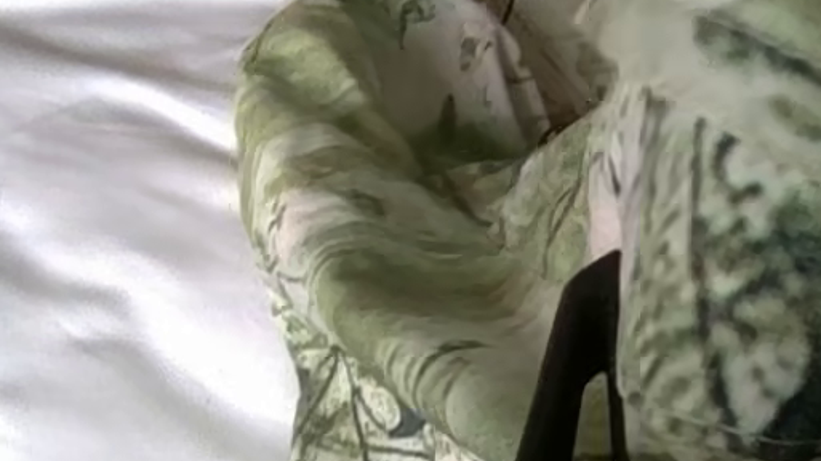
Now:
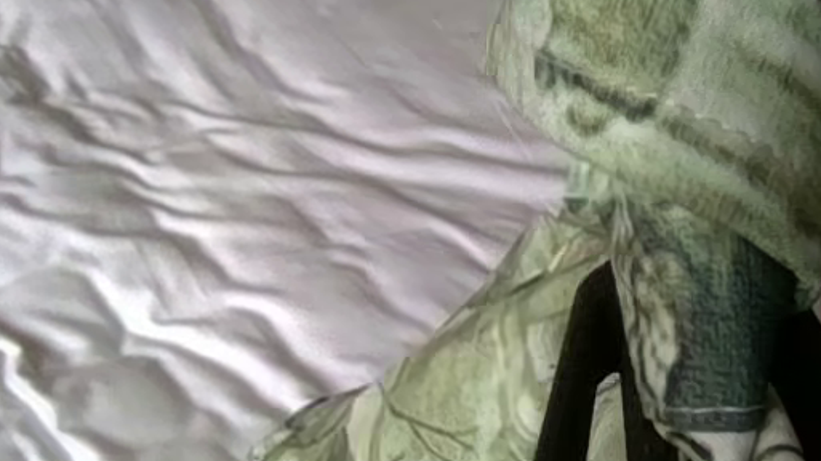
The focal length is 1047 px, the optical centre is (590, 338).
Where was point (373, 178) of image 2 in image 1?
out of view
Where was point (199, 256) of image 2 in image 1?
out of view
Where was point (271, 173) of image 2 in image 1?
out of view
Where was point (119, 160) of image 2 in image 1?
out of view
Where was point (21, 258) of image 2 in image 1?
out of view
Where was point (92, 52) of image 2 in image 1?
out of view
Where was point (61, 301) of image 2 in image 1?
out of view
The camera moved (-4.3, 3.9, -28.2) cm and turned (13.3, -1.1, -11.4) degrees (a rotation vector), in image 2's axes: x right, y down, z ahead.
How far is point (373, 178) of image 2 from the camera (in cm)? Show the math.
In image 1: out of view, so can't triangulate
Depth ≈ 64.8 cm
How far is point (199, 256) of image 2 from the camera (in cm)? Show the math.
In image 1: out of view, so can't triangulate
Depth ≈ 58.1 cm
